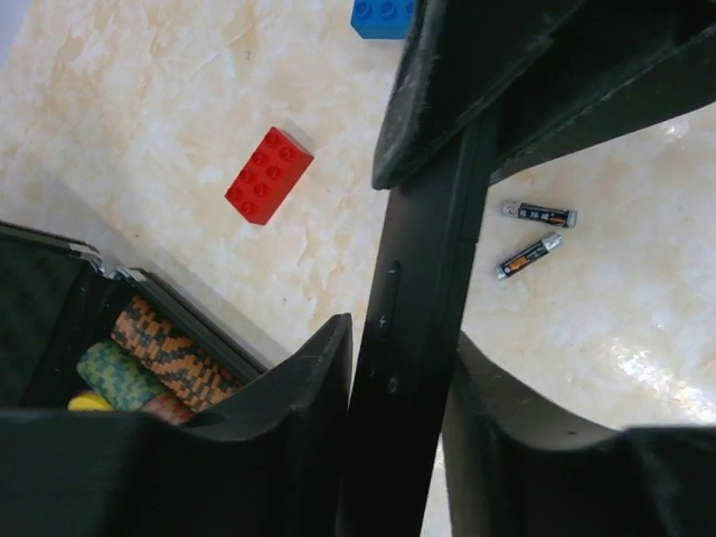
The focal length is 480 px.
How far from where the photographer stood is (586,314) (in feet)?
0.894

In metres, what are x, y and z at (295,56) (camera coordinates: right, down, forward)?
(-0.045, -0.156, 0.359)

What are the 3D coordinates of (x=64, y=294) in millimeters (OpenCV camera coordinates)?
(-228, 20, 389)

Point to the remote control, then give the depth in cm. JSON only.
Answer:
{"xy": [425, 241], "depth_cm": 10.7}

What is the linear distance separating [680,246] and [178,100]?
1.249 ft

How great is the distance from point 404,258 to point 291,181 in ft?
0.826

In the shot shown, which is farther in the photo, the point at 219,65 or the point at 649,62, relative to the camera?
the point at 219,65

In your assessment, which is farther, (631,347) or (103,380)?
(103,380)

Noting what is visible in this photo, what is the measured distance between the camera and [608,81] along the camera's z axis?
0.082m

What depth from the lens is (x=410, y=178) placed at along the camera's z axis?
0.387 feet

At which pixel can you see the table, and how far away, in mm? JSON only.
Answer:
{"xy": [691, 324], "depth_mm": 250}

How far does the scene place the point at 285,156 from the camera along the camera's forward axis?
338mm

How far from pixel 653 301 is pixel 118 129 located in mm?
438

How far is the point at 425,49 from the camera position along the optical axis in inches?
3.10

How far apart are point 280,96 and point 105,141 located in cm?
18.4

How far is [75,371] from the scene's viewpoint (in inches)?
15.63

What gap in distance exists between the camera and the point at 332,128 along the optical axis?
1.133 ft

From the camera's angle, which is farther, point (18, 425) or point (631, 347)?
point (631, 347)

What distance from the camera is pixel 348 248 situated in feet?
1.112
